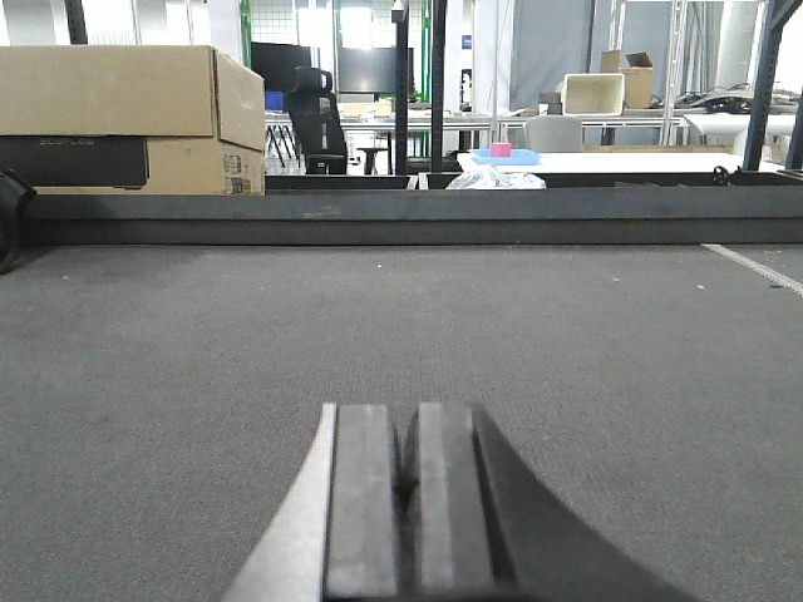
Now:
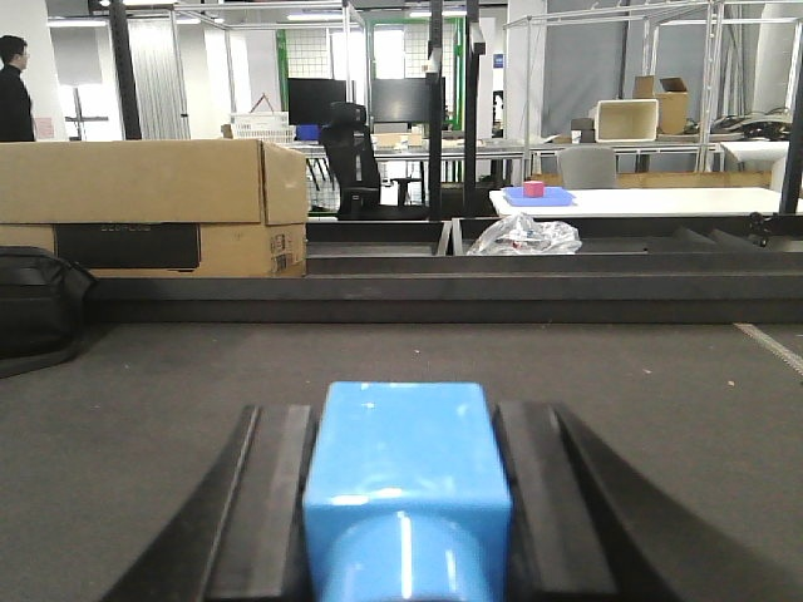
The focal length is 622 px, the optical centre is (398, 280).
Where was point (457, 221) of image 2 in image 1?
[423, 175]
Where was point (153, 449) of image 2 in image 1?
[89, 342]
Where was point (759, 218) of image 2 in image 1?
[723, 172]
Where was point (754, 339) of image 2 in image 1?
[723, 255]
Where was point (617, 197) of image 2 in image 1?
[584, 159]
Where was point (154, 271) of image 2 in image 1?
[99, 189]
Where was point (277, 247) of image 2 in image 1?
[232, 168]
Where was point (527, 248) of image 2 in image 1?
hidden
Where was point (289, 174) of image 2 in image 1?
[245, 94]
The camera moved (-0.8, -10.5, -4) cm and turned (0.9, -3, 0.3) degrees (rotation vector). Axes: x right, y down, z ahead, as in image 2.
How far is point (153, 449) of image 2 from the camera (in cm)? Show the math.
Match in image 1: (89, 342)
Lens distortion: small
Corrected for the turn = (89, 342) rotated by (-0.9, 3, -0.3) degrees = (128, 352)
Parallax in y = 352 - 449 = -97 px
Pixels from centre = 352 - 280 = 72 px
Depth = (focal length * move down - pixels from centre * move ahead) / parallax = (622 * (-10.5) - 72 * (-4)) / (-97) = (-6531 - (-288)) / (-97) = -6243 / (-97) = 64.4 cm
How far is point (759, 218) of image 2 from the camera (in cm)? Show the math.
Match in image 1: (723, 172)
Lens distortion: small
Corrected for the turn = (723, 172) rotated by (-0.9, 3, -0.3) degrees = (764, 177)
Parallax in y = 177 - 218 = -41 px
Pixels from centre = 177 - 280 = -103 px
Depth = (focal length * move down - pixels from centre * move ahead) / parallax = (622 * (-10.5) - (-103) * (-4)) / (-41) = (-6531 - 412) / (-41) = -6943 / (-41) = 169.3 cm
